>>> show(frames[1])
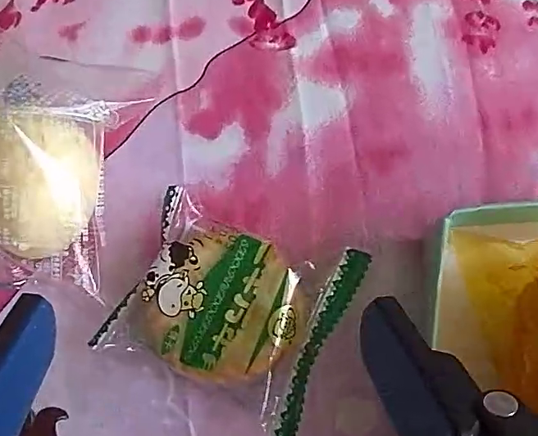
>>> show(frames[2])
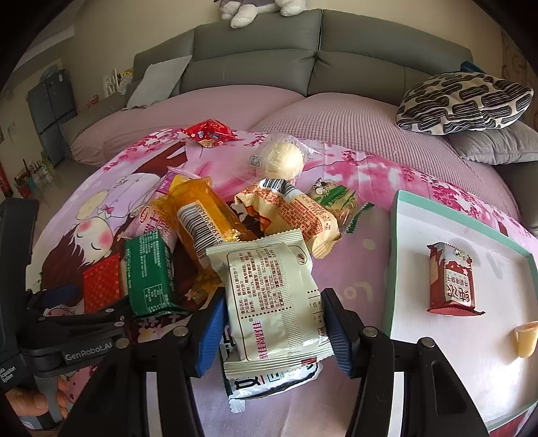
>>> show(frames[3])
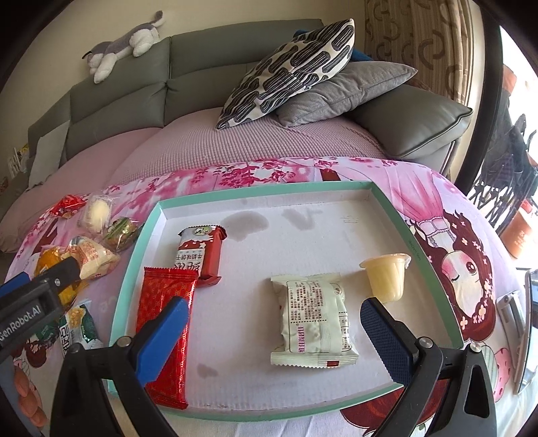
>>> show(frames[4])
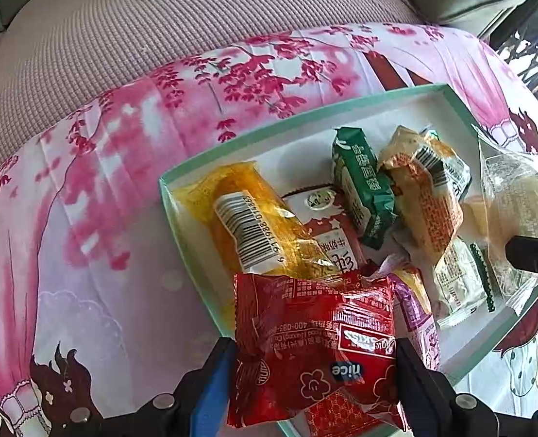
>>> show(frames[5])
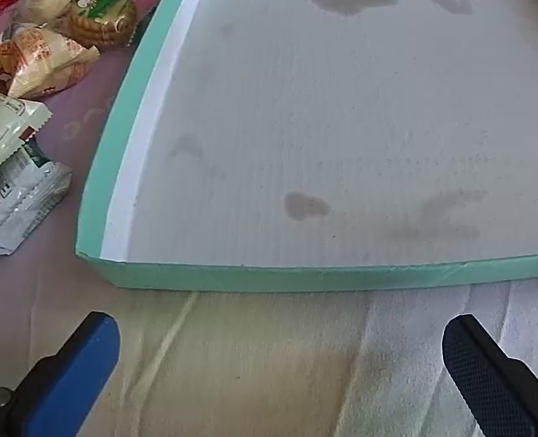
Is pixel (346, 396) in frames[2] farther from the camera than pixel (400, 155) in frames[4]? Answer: Nope.
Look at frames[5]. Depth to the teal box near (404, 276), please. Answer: 0.118 metres.
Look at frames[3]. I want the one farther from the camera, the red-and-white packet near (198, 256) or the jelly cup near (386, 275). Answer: The red-and-white packet.
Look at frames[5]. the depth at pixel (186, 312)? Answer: 0.143 metres.
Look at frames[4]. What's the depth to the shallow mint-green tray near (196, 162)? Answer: 0.204 metres.
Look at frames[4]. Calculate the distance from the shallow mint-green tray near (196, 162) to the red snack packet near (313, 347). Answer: 0.157 metres.
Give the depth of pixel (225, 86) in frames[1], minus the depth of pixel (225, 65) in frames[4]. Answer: -0.067 metres.
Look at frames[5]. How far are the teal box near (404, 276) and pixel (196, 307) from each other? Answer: 0.076 metres.
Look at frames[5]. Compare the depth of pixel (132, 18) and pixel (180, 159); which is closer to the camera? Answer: Pixel (180, 159).
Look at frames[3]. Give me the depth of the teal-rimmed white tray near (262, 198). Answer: 0.255 metres.
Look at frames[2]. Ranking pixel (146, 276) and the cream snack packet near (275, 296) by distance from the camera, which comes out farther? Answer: Pixel (146, 276).
